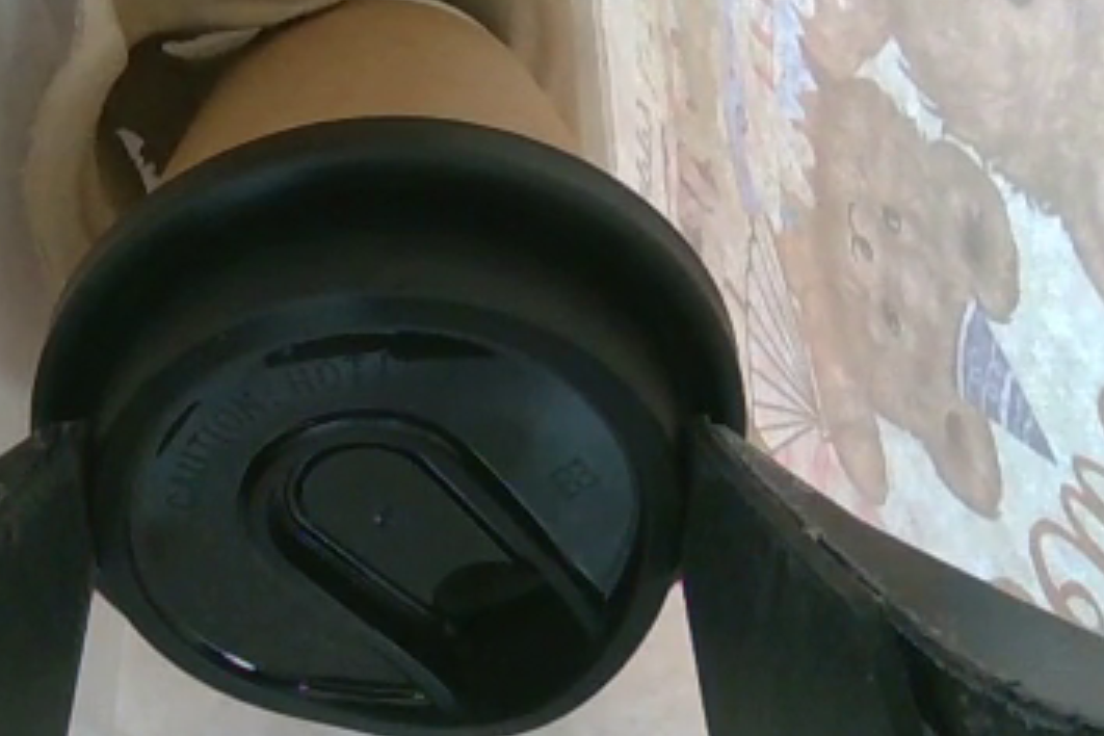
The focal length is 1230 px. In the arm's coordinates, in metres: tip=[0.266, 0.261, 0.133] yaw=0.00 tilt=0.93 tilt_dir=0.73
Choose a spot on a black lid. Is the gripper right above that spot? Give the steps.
Black lid: at (385, 366)
Spot straight below the gripper: (387, 447)
Error right in the image ≈ -0.010 m
Error up in the image ≈ 0.016 m
Image right, in the arm's axes = (cos(yaw), sin(yaw)) = (cos(0.00), sin(0.00)) = (1.000, 0.000)
Image up, in the arm's axes = (-sin(yaw), cos(yaw)) = (0.000, 1.000)
Move = error right × image right + error up × image up = -0.010 × (1.000, 0.000) + 0.016 × (0.000, 1.000) = (-0.010, 0.016) m
Target = tip + move = (0.266, 0.261) + (-0.010, 0.016) = (0.256, 0.277) m
Length of the move = √((-0.010)² + 0.016²) = 0.019 m
Lined up (within 0.02 m)? 0.019 < 0.02, so yes
